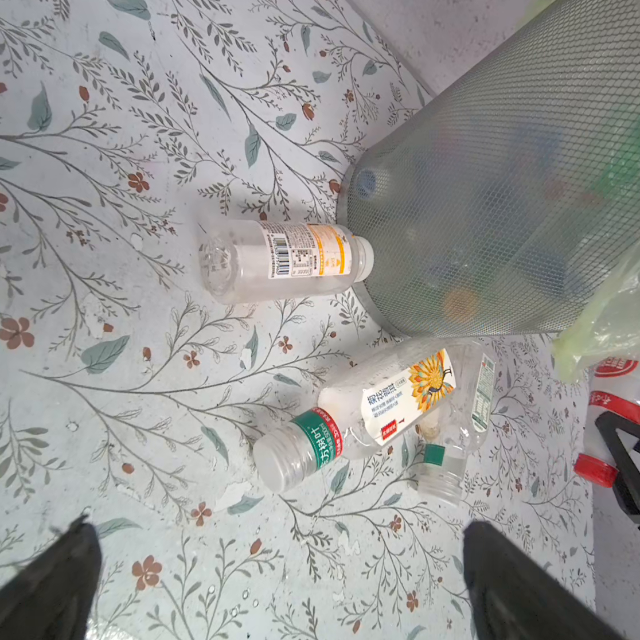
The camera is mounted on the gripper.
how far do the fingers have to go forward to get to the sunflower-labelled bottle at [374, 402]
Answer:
Roughly 7.3 in.
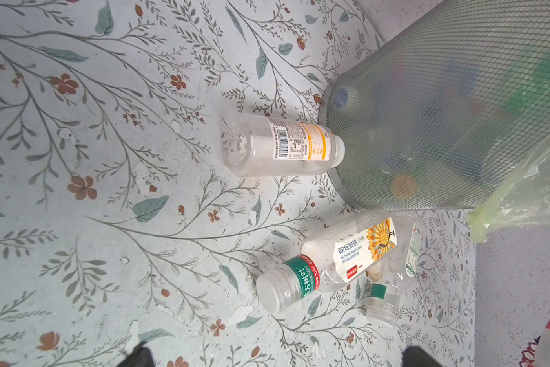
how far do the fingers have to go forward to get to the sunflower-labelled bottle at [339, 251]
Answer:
Roughly 7.2 in.
